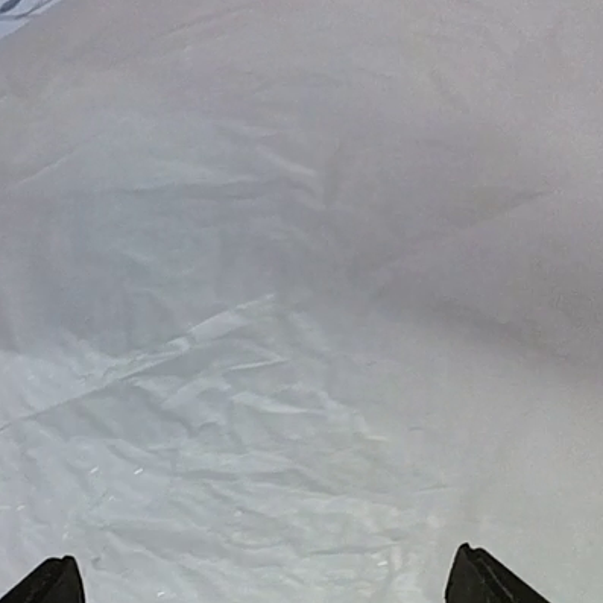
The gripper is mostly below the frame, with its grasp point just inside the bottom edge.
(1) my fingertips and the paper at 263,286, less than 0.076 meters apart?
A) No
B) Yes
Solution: A
